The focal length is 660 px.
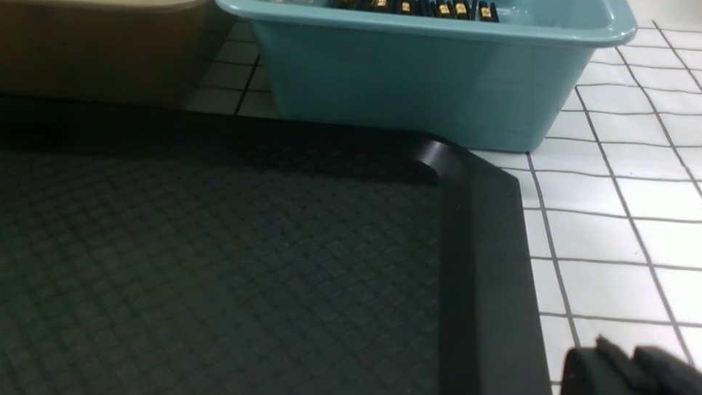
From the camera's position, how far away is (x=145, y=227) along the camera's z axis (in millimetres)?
351

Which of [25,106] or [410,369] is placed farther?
[25,106]

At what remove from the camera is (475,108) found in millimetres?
403

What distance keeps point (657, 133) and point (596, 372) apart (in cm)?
40.6

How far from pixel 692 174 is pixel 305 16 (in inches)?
10.41

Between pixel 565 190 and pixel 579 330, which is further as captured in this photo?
pixel 565 190

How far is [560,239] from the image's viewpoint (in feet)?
1.198

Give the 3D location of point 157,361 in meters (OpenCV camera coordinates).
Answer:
(-0.081, 0.069, 0.280)

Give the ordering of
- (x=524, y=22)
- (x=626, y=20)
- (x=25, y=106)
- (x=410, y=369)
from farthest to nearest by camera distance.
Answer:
(x=524, y=22), (x=25, y=106), (x=626, y=20), (x=410, y=369)

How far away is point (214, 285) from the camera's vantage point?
0.318 metres

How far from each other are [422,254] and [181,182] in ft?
0.475

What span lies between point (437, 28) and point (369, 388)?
0.607 feet

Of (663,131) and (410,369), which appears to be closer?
(410,369)

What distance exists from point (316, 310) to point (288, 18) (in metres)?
0.156

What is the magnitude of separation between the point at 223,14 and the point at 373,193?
189 millimetres

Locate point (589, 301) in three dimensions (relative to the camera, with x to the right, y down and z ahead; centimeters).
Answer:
(12.0, 5.2, 32.8)

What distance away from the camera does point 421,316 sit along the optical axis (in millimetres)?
310

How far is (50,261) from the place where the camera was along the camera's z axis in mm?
327

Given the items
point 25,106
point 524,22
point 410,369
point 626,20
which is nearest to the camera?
point 410,369

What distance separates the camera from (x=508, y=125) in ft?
1.354

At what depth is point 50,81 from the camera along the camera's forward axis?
435 millimetres

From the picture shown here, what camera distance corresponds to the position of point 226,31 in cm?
51.6

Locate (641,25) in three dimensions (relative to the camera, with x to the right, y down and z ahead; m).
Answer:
(0.268, -0.159, 0.611)
